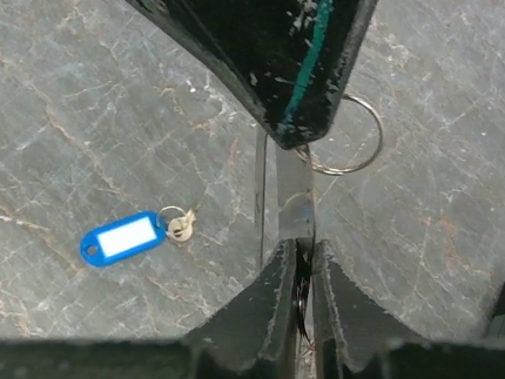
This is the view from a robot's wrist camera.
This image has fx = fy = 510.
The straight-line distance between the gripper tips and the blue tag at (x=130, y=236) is 176 millimetres.
